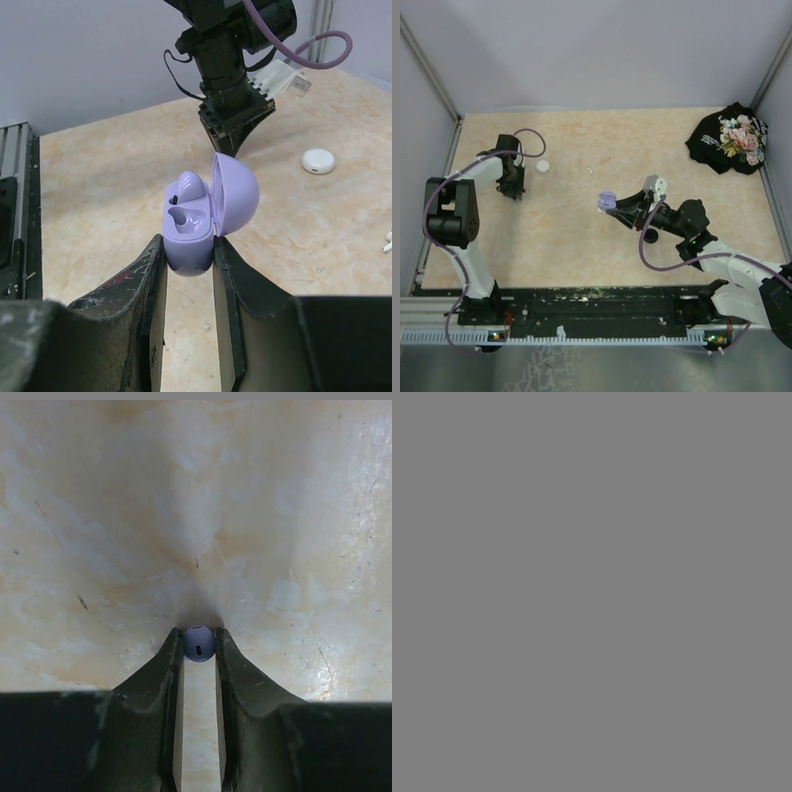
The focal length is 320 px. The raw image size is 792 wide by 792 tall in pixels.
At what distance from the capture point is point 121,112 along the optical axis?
2.514 feet

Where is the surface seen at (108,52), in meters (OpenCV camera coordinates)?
(-0.183, -0.302, 0.676)

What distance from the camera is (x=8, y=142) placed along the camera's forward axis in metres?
0.652

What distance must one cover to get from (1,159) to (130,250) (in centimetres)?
36.7

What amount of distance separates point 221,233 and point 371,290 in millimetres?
297

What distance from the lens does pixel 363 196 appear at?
444 mm

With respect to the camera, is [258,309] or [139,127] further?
[139,127]

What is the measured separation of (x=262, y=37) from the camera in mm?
376

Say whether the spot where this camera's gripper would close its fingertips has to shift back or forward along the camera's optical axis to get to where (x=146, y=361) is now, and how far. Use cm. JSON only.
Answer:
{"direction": "back", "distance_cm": 7.0}

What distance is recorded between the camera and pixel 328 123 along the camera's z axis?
1.942ft

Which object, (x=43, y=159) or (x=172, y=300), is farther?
(x=43, y=159)

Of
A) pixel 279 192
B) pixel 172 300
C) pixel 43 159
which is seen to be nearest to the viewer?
pixel 172 300

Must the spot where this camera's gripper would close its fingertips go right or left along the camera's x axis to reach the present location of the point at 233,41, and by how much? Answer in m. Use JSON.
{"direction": "right", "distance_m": 0.045}

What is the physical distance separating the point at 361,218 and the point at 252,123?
0.197 metres

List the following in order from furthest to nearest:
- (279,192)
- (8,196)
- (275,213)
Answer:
(8,196) → (279,192) → (275,213)

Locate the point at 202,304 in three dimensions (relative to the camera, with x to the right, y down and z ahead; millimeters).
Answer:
(8, 119, 350)

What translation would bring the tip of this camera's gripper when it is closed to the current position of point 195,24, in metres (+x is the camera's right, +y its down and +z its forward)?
(0.000, -0.205, 0.194)

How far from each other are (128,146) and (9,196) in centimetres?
21.3

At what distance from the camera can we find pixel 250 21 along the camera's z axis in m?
0.365

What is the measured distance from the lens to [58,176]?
552mm

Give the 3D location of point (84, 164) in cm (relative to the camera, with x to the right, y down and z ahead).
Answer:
(-19.7, -5.6, 57.1)

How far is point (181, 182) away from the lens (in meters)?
0.140

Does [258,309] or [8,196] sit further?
[8,196]

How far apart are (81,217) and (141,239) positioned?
10.8 centimetres

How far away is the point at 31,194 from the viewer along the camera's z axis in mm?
529

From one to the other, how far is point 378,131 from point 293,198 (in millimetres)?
242

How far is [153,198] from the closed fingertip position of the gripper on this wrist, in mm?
343
